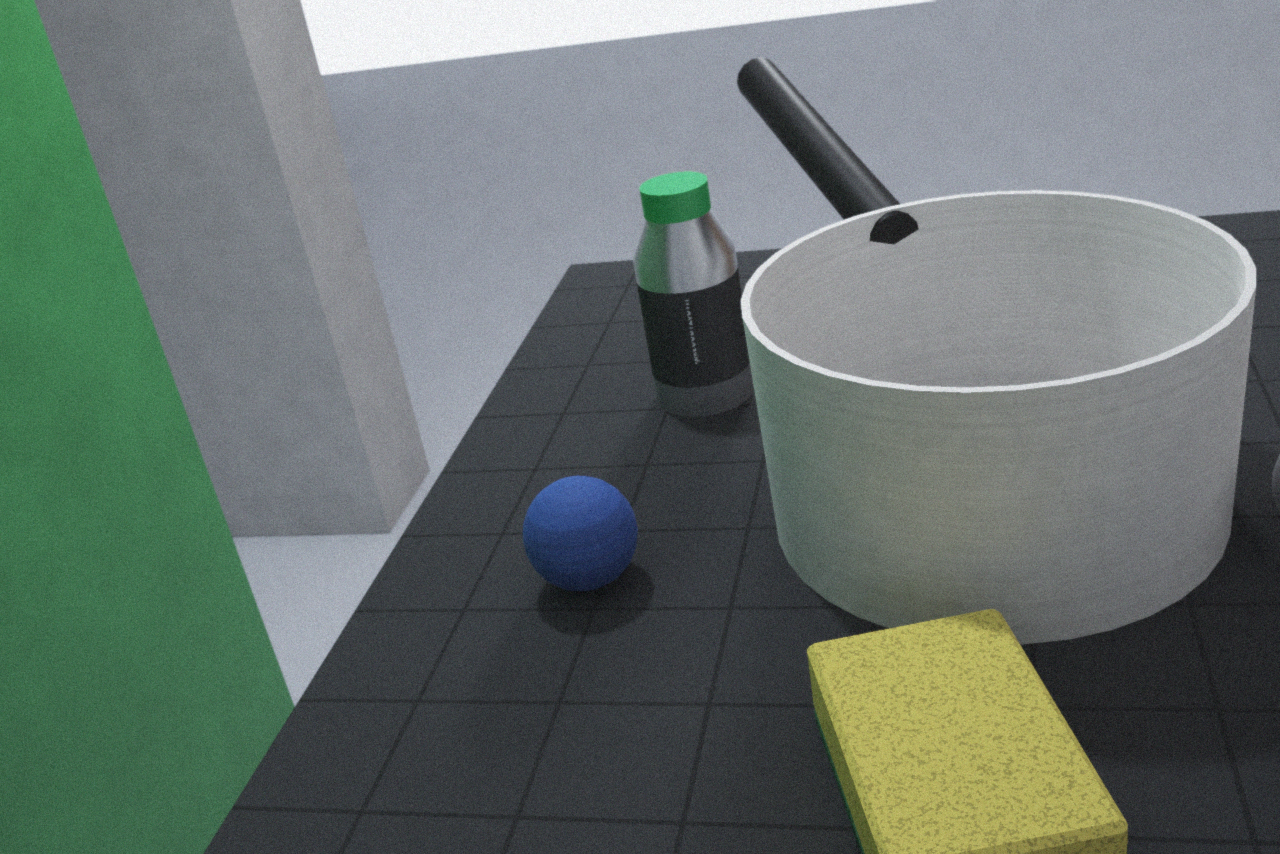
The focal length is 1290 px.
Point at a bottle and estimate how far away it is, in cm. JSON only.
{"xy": [690, 299], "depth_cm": 56.5}
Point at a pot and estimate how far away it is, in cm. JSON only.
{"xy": [995, 465], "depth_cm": 38.8}
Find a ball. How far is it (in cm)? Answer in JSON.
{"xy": [580, 533], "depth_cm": 46.0}
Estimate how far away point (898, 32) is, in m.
4.445
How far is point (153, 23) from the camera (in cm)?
169.4
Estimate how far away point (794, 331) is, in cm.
51.0
